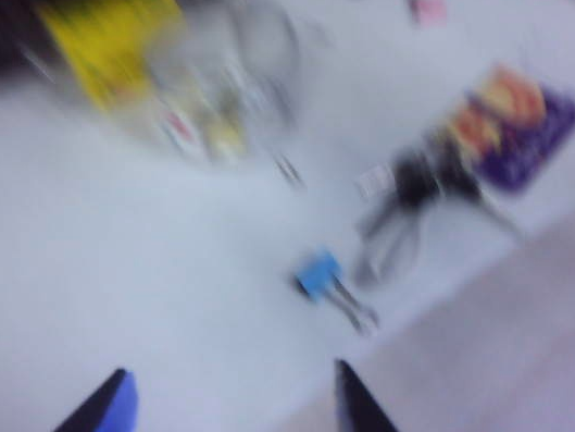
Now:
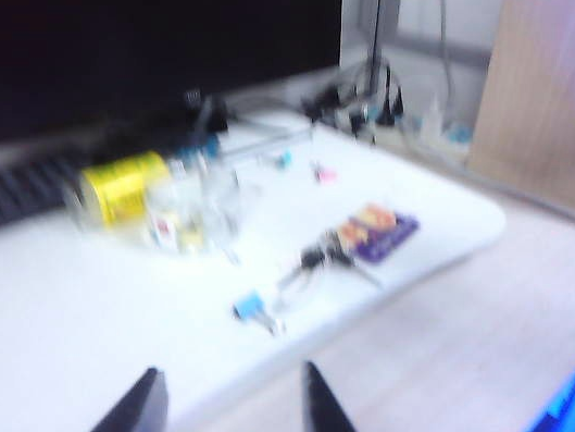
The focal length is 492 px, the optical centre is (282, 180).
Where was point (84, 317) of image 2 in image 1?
[71, 281]
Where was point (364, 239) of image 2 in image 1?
[496, 144]
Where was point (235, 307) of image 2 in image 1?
[296, 276]
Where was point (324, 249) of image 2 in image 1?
[433, 168]
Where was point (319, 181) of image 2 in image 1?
[416, 18]
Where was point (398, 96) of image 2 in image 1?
out of view
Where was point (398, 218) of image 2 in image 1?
[548, 99]
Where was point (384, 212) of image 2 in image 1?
[524, 88]
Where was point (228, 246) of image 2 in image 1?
[282, 147]
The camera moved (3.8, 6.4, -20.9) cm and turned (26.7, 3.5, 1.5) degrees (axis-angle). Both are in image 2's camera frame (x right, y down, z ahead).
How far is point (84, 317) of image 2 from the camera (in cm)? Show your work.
In image 1: (71, 281)
Lens distortion: small
With the camera's turn undone = (71, 281) rotated by (-26.7, -3.5, -1.5) degrees = (-19, 587)
Disparity in y = 587 - 317 = 270 px
Pixels from centre = 587 - 180 = 407 px
Depth = (focal length * move down - pixels from centre * move ahead) / disparity = (492 * 6.4 - 407 * (-20.9)) / 270 = (3148.8 - (-8506.3)) / 270 = 11655.1 / 270 = 43.2 cm
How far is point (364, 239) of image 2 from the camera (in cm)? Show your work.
In image 1: (496, 144)
Lens distortion: small
With the camera's turn undone = (496, 144) rotated by (-26.7, -3.5, -1.5) degrees = (477, 376)
Disparity in y = 376 - 239 = 137 px
Pixels from centre = 376 - 180 = 196 px
Depth = (focal length * move down - pixels from centre * move ahead) / disparity = (492 * 6.4 - 196 * (-20.9)) / 137 = (3148.8 - (-4096.4)) / 137 = 7245.2 / 137 = 52.9 cm
